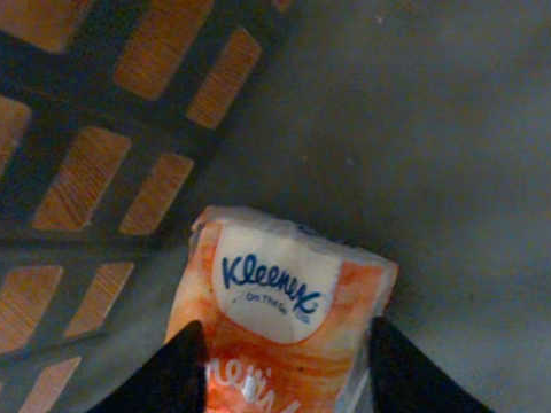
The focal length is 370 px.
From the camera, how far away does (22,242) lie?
0.272 feet

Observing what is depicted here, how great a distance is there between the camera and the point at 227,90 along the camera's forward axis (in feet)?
0.346

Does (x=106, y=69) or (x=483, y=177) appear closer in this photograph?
(x=106, y=69)

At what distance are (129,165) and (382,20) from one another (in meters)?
0.081

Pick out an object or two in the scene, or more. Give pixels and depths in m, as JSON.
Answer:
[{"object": "basket", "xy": [94, 230], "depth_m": 0.097}]

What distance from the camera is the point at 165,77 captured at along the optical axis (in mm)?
88

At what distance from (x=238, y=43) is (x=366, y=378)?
0.301 feet

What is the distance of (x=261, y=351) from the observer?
0.277 feet

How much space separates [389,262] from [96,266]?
7.9 centimetres

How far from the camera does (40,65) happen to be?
6.7cm

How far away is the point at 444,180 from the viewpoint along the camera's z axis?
100 mm

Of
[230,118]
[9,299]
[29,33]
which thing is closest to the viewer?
[29,33]

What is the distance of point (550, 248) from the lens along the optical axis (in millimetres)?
91

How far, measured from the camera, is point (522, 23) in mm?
94

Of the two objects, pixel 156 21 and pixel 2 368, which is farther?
pixel 2 368

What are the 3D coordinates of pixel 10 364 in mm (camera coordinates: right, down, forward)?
(-70, 42, 100)

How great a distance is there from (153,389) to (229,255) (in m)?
0.035

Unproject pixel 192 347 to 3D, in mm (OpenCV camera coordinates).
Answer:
(-18, 31, 83)
